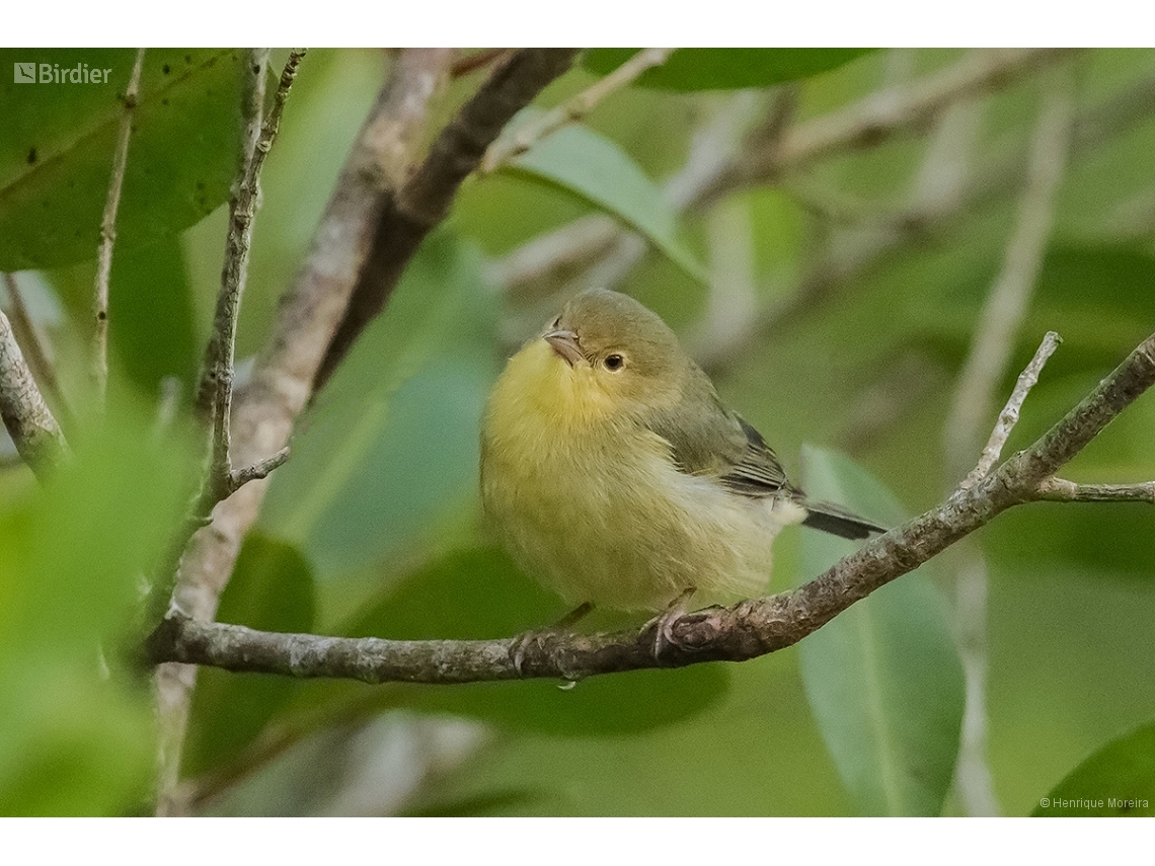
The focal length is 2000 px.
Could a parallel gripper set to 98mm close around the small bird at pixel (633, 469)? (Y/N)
Y

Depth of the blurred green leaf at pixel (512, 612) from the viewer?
~464mm

